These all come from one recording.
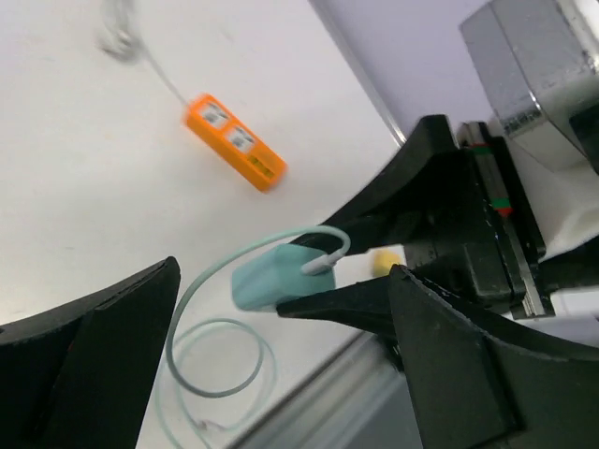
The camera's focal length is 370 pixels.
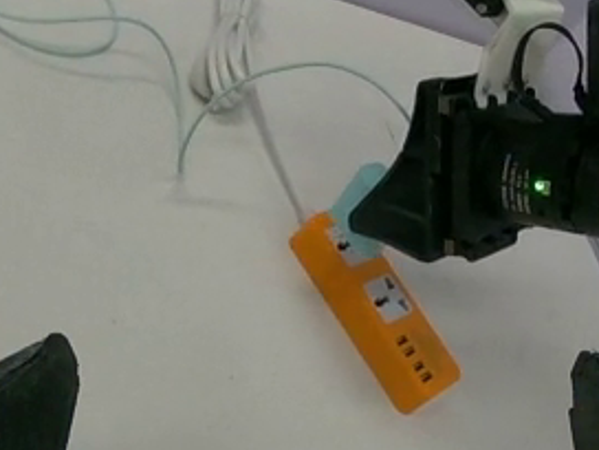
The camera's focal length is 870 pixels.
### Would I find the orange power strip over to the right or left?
right

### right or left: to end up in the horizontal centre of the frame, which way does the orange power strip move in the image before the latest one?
right

